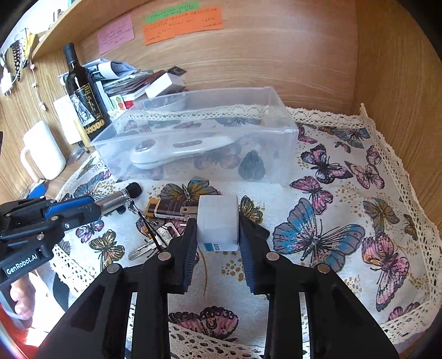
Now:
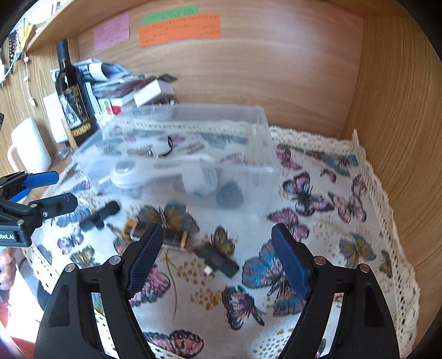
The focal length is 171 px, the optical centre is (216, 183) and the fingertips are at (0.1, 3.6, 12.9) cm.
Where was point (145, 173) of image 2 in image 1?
[166, 151]
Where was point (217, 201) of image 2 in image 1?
[240, 173]
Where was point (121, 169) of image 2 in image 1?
[140, 147]
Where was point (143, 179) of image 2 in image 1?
[164, 157]
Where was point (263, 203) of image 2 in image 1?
[284, 171]
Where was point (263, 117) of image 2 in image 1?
[275, 95]
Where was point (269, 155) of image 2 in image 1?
[287, 121]
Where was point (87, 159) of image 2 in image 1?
[105, 142]
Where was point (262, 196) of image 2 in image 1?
[283, 165]
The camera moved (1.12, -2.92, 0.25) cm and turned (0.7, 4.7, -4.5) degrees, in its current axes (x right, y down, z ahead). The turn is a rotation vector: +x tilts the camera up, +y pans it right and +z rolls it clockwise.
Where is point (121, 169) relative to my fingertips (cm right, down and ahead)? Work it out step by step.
In image 1: (140, 147)
Lens distortion: large, but it mostly cancels out here
With the camera's turn undone = (140, 147) rotated by (-0.7, -4.7, 4.5) degrees = (126, 141)
Disparity in y = 141 - 169 = -28 px
Pixels from centre = 141 - 183 = -42 px
Depth = (focal length * move down - pixels from centre * move ahead) / disparity = (171 * (-2.92) - (-42) * 0.25) / (-28) = (-499.32 - (-10.5)) / (-28) = -488.82 / (-28) = 17.5 cm
Right of the camera ~ -11.1 cm
Down from the camera ~ -1.6 cm
Offset = (right, down, depth) - fingertips = (-11.1, -1.6, 17.5) - (0.1, 3.6, 12.9) = (-11.2, -5.2, 4.6) cm
If I closed now, would that point be between the fingertips? no
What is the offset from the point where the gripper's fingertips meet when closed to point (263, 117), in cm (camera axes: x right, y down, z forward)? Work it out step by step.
In image 1: (275, 95)
Lens distortion: too large to triangulate
Depth by eye ~ 21.9 cm
Right of the camera ~ 6.6 cm
Down from the camera ~ -9.1 cm
Offset = (right, down, depth) - fingertips = (6.6, -9.1, 21.9) - (0.1, 3.6, 12.9) = (6.5, -12.7, 9.0) cm
If I closed now, would that point be between the fingertips? no
